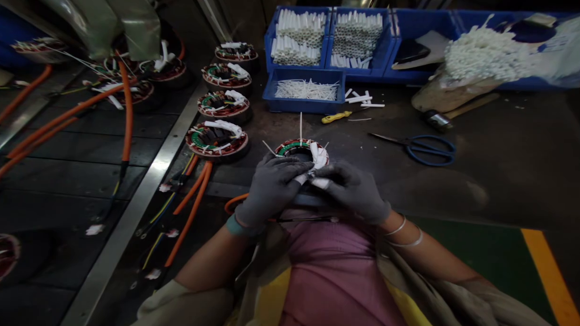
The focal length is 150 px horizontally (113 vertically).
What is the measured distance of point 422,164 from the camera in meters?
0.320

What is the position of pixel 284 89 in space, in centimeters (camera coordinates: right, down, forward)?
(-1.5, -27.4, 40.9)

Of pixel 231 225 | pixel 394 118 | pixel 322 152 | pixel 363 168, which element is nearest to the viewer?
pixel 231 225

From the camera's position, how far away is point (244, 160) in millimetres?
370

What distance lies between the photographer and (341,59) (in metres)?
0.444

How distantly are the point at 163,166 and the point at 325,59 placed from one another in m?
0.543

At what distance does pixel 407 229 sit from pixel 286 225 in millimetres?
305

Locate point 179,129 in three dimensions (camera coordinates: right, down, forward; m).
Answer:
(-0.293, -0.119, 0.419)

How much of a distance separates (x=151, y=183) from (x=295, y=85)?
0.487 m

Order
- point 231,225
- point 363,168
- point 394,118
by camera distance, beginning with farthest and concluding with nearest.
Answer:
point 394,118, point 363,168, point 231,225

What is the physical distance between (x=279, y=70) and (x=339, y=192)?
0.457m

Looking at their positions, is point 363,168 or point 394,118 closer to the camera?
point 363,168

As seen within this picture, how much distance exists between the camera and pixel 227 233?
23.5 centimetres

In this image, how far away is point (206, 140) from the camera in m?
0.353

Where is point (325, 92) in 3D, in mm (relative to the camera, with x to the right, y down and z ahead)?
(100, -260, 397)

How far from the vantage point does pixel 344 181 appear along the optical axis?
0.739ft

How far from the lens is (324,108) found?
1.176 feet

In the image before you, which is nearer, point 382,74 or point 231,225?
point 231,225

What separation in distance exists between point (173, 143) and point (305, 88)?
396 millimetres

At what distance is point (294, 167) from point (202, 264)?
0.240 meters

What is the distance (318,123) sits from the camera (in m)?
0.386

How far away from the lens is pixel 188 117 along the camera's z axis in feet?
1.406
